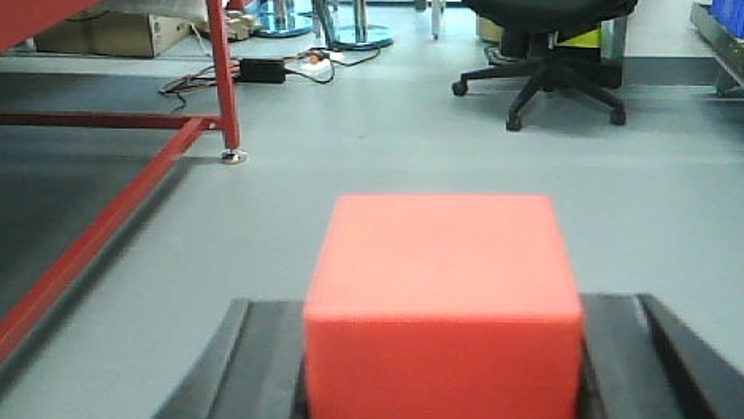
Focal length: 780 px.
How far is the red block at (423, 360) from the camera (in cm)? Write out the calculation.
Actual size ≈ 3.1 cm
Endpoints: (306, 360), (578, 360)
Size in the image = 578 - 306 = 272 px
Depth = focal length · actual size / size in the image = 780 · 3.1 / 272 = 8.9 cm
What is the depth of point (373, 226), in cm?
10.4
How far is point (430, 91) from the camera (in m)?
3.07
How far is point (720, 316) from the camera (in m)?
1.72
